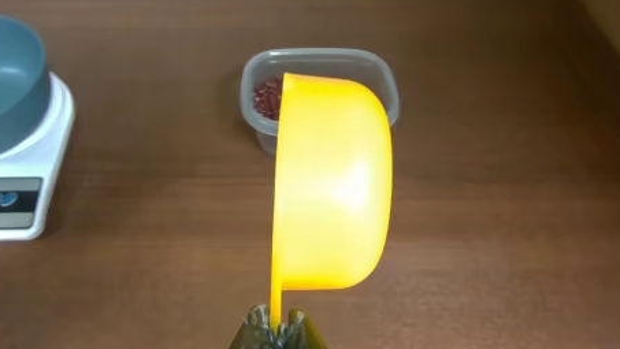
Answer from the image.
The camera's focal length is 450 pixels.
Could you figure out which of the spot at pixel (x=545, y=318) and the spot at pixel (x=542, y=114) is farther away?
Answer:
the spot at pixel (x=542, y=114)
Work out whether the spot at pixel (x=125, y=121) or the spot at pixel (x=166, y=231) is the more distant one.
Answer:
the spot at pixel (x=125, y=121)
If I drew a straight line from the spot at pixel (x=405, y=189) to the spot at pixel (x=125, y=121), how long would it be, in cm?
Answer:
about 33.1 cm
